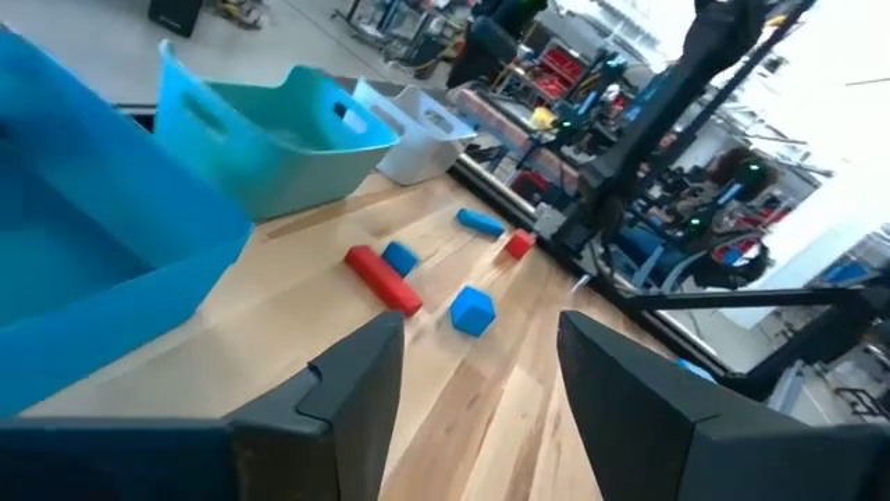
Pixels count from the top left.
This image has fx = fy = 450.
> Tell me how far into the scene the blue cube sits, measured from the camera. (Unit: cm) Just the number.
40.1
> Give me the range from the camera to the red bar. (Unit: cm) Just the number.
37.8
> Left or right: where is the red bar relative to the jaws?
left
